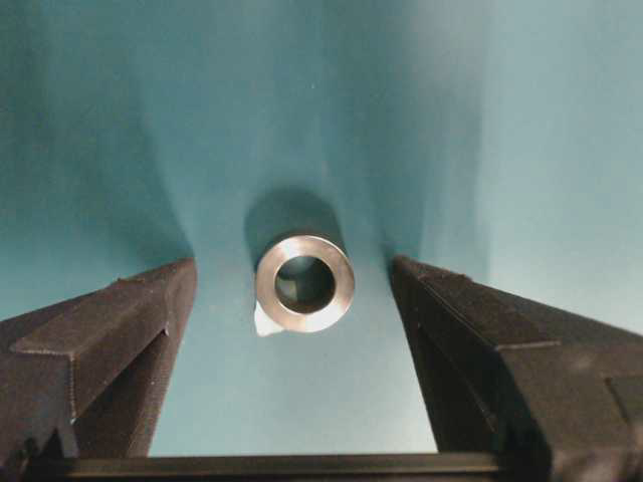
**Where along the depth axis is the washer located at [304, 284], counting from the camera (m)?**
roughly 0.163 m

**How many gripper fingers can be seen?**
There are two gripper fingers in view.

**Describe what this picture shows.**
A small pale metal ring lies on a blue-green surface between the two dark fingers of a gripper.

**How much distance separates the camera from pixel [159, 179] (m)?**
roughly 0.155 m

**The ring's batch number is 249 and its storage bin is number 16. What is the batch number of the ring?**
Batch number 249.

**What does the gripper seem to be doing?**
It seems to be lining up to pick up the small ring.

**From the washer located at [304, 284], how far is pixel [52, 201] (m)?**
roughly 0.065 m

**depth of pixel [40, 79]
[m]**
roughly 0.150 m

